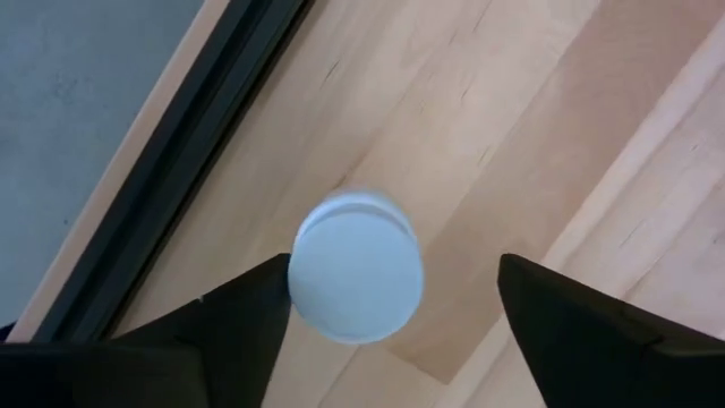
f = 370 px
Ignore everything else; how wide is the white cap? (Unit: cm) Somewhere near 3 cm.
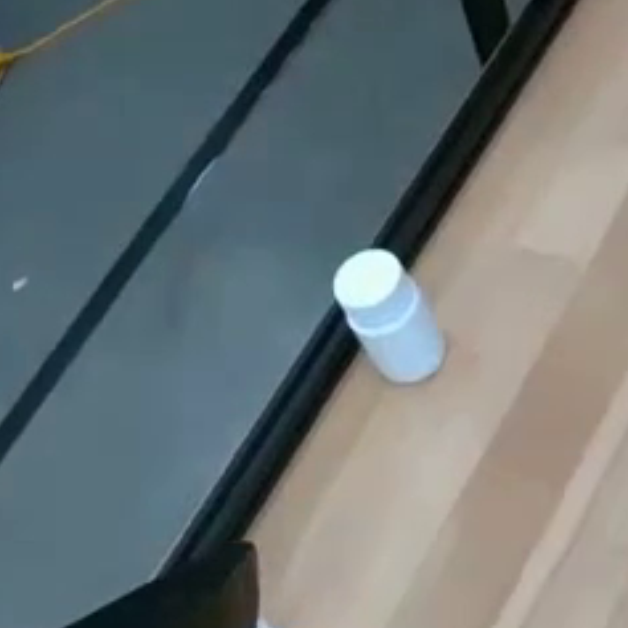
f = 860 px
Ignore everything else; how wide is the bottle at column 380, row 295? (Unit: cm) Somewhere near 4 cm.
